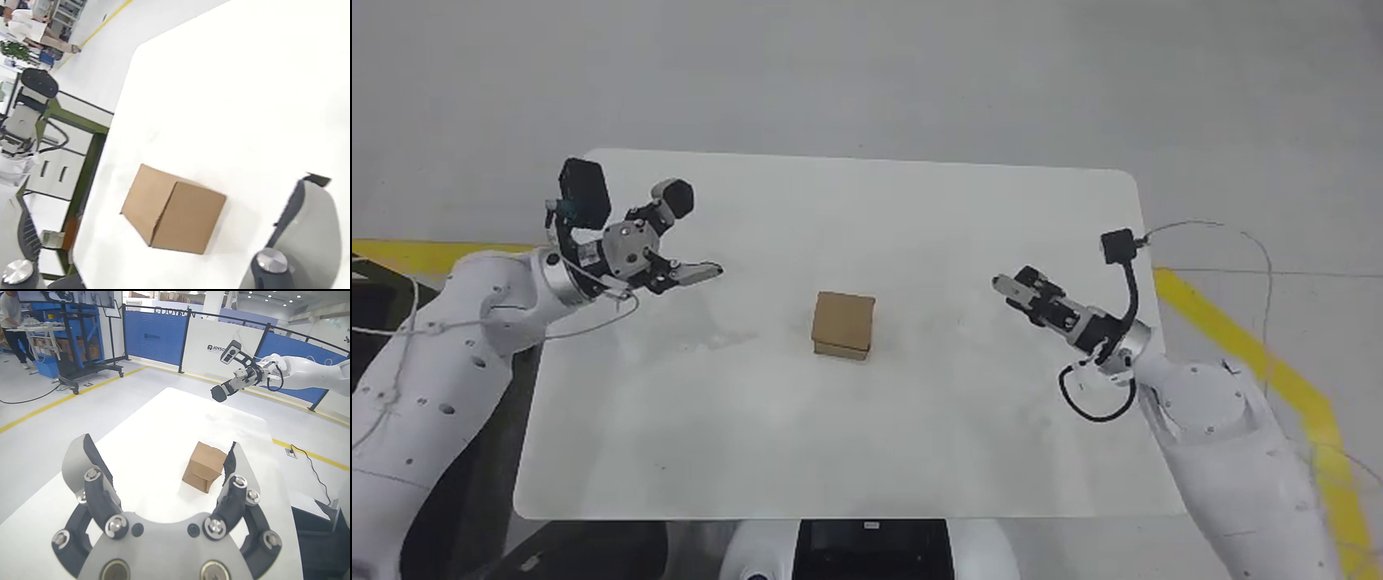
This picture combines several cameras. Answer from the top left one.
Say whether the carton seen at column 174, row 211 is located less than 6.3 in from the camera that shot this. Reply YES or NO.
NO

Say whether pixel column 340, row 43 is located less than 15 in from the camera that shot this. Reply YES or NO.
YES

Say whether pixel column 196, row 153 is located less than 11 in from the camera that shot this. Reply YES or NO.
NO

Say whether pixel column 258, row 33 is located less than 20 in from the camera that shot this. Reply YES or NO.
YES

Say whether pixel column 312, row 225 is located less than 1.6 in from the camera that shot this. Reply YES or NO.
NO

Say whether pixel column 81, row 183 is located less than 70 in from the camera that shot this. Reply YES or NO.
YES

